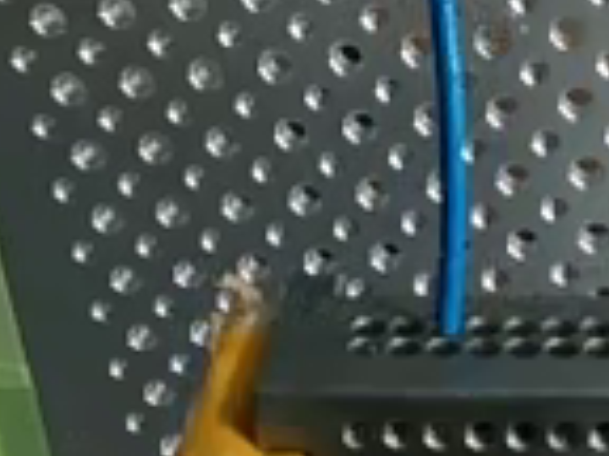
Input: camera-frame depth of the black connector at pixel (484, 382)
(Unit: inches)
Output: 4.5 inches
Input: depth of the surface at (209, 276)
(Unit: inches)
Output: 15.0 inches
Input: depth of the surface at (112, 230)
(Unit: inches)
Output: 15.1 inches
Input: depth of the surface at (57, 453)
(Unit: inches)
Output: 16.7 inches
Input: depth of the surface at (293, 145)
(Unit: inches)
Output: 14.0 inches
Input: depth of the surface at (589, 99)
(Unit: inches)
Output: 13.1 inches
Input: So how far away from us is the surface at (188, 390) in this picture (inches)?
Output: 15.8 inches
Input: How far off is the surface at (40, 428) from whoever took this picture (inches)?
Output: 16.5 inches
